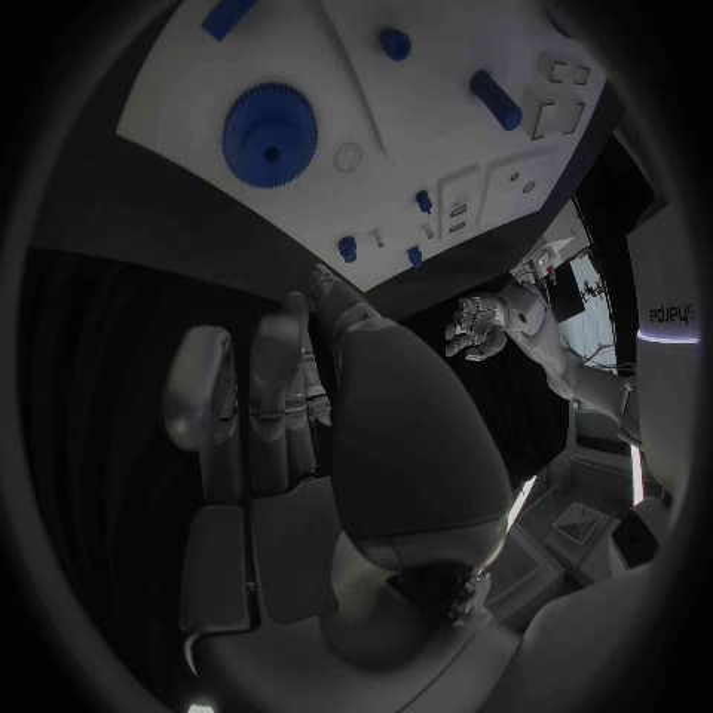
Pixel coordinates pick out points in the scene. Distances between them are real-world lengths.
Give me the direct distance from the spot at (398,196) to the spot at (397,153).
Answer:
About 59 millimetres
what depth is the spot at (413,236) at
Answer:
About 265 millimetres
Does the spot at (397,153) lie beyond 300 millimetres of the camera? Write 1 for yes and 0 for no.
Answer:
0
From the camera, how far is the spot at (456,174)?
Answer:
About 165 millimetres
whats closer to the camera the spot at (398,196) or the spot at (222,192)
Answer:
The spot at (222,192)
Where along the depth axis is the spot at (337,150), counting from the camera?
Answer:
About 123 millimetres
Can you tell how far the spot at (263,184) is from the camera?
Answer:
About 113 millimetres
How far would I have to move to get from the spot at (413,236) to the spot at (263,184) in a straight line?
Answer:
About 219 millimetres
